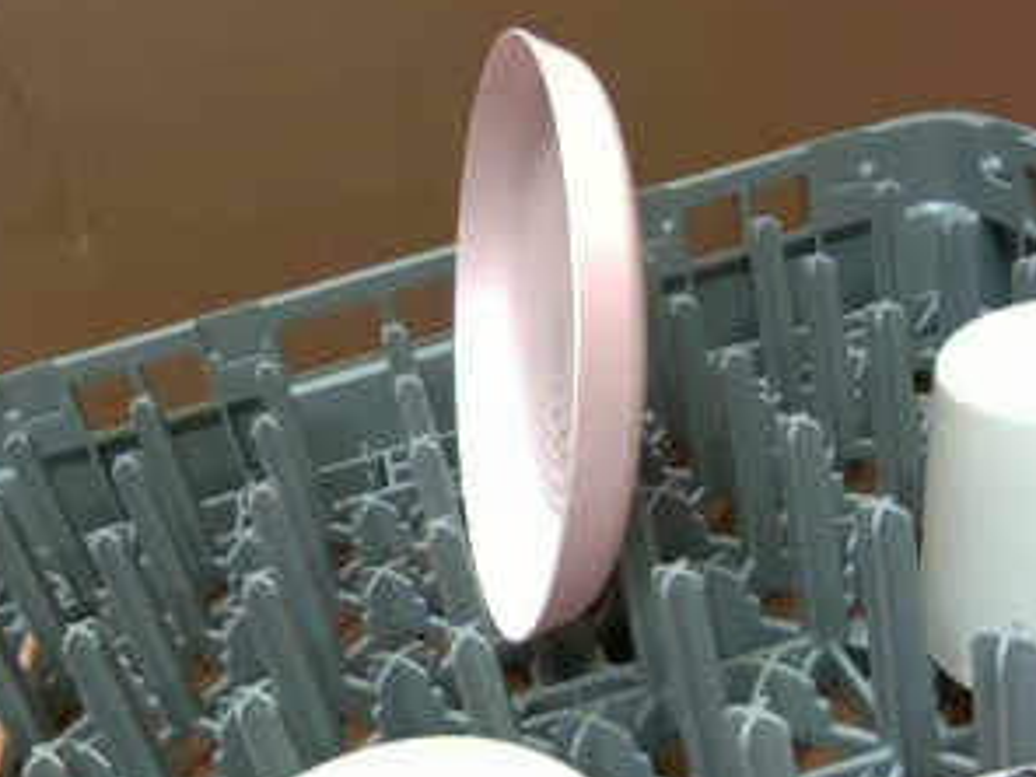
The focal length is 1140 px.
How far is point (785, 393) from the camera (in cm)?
48.3
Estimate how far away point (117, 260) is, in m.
0.592
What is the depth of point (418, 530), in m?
0.467
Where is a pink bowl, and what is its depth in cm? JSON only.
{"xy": [516, 393], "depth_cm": 40.4}
